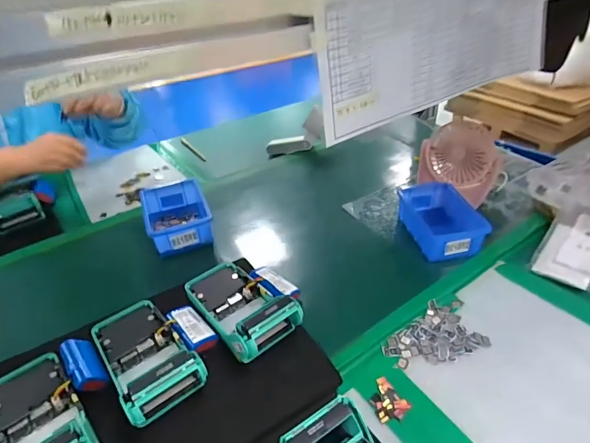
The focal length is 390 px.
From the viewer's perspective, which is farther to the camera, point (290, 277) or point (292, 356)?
point (290, 277)

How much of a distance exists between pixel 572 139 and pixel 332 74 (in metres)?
2.56

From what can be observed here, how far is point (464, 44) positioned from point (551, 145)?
7.951 feet

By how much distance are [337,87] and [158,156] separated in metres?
0.76

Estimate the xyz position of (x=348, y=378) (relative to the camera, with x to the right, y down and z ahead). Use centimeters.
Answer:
(6.4, 18.3, 45.2)

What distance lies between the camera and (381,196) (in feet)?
2.39

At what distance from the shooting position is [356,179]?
79.4 cm

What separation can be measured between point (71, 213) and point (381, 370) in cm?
66.5

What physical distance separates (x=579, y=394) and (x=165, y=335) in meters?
0.48

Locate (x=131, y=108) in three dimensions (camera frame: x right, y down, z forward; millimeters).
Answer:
(-370, -257, 918)

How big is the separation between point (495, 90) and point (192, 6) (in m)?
2.79

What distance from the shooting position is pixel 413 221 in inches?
23.98

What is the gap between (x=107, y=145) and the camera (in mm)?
990

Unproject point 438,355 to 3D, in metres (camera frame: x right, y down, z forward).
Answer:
(0.176, 0.163, 0.465)

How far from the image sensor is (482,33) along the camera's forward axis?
0.36m

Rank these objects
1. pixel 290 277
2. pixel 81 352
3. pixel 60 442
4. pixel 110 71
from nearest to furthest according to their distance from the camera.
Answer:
1. pixel 110 71
2. pixel 60 442
3. pixel 81 352
4. pixel 290 277

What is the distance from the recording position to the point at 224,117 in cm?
105.1

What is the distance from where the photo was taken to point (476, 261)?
57.9 centimetres

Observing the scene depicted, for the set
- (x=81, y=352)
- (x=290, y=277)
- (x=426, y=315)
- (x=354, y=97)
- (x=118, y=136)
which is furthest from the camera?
(x=118, y=136)

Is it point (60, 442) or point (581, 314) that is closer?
point (60, 442)

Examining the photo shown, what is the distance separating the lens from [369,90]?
0.31 m

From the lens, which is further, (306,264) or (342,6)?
(306,264)

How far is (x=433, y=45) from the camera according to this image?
0.33 m
